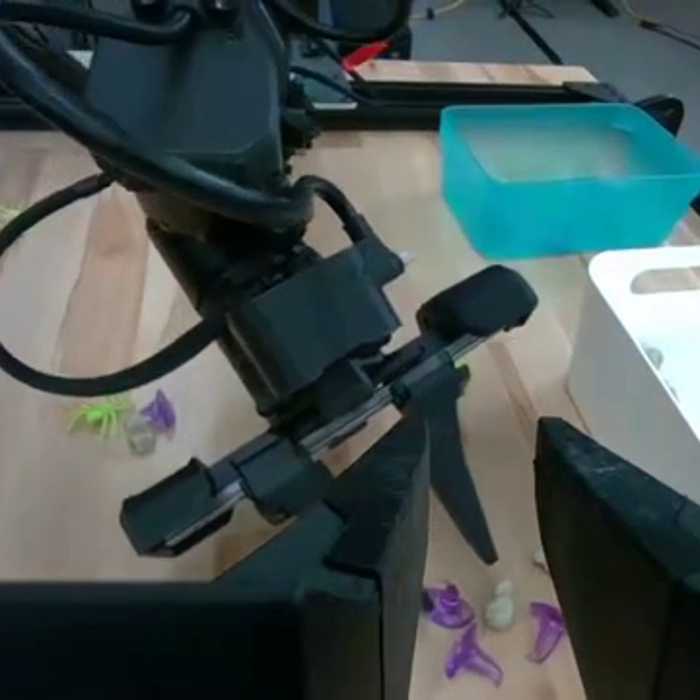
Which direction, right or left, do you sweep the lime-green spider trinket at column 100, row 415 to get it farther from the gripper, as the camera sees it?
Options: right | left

left

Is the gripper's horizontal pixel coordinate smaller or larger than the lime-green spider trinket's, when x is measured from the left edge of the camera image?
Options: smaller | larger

larger

